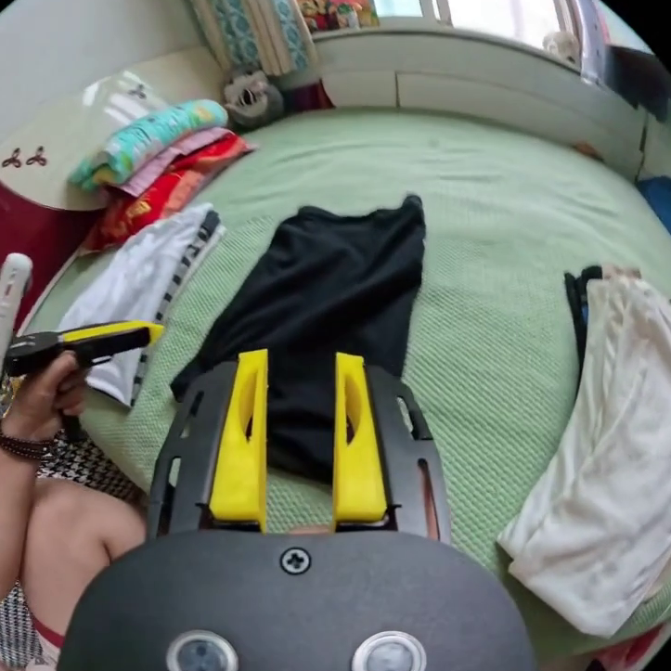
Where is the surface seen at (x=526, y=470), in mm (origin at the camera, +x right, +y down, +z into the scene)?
(194, 124, 196)

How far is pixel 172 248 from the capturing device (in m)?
0.369

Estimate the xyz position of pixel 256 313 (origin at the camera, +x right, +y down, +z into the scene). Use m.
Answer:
(-0.099, -0.030, 0.319)

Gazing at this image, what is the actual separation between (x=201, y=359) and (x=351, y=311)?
20.0 centimetres

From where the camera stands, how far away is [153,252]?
0.381 meters

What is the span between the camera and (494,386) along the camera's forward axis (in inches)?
9.79

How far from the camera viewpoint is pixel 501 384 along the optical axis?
0.248 metres

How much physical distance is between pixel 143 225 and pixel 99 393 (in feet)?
1.594

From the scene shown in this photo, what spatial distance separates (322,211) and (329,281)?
15.1cm

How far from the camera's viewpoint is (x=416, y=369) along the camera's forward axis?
0.899 feet

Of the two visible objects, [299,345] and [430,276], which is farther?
[430,276]

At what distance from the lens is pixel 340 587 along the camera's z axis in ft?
0.117

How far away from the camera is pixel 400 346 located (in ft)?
0.906

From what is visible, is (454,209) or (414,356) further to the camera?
(454,209)

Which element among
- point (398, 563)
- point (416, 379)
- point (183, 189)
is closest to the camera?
point (398, 563)

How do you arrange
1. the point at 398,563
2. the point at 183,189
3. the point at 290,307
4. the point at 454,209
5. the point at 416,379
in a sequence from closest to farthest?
the point at 398,563 → the point at 416,379 → the point at 290,307 → the point at 454,209 → the point at 183,189

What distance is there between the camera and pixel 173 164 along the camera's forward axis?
0.620m

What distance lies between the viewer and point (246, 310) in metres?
0.322

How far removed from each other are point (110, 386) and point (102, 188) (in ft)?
2.681

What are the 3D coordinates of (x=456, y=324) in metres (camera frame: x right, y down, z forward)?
(0.146, -0.016, 0.299)

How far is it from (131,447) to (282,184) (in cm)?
63.7

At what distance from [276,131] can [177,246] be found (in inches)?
38.53
